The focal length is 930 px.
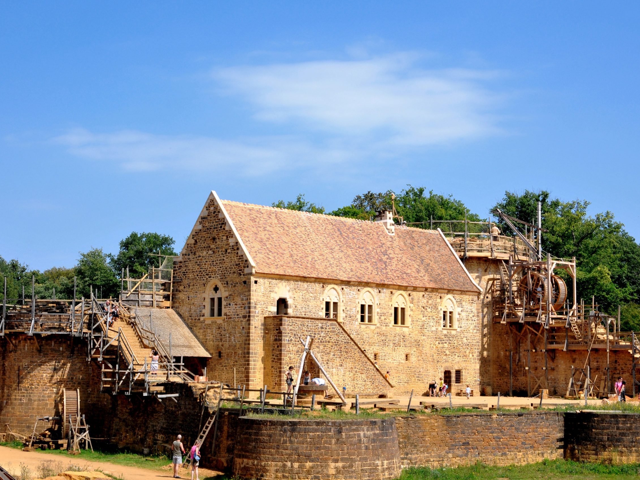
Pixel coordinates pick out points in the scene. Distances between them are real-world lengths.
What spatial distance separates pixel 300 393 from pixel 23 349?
13590 mm

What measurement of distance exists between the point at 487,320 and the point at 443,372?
15.7 ft

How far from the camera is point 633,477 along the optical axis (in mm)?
35015

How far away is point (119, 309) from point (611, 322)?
114 feet

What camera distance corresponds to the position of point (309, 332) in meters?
42.4

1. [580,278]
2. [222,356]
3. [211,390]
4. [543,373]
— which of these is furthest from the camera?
[580,278]

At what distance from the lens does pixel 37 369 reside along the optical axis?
1657 inches

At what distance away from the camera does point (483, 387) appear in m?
53.1

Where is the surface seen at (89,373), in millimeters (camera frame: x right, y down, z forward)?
(-10485, 6083, 42139)

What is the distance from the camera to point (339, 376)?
42.3m

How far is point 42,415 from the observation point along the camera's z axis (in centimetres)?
4174

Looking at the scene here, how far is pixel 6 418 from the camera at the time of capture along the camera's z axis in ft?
138

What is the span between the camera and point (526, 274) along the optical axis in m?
53.4

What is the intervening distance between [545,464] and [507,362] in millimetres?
17193

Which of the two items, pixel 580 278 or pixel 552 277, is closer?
pixel 552 277

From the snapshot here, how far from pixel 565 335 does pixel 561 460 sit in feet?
50.8

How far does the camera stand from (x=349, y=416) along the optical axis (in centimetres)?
3300

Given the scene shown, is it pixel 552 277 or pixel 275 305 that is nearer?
pixel 275 305

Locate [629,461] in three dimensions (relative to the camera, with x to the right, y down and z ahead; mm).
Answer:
(12204, 8744, 36608)

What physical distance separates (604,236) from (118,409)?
47065 mm

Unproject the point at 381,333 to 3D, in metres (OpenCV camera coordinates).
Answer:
(3.14, 4.77, 47.40)

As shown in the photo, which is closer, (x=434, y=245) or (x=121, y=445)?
(x=121, y=445)

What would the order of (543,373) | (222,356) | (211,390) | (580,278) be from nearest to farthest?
(211,390)
(222,356)
(543,373)
(580,278)
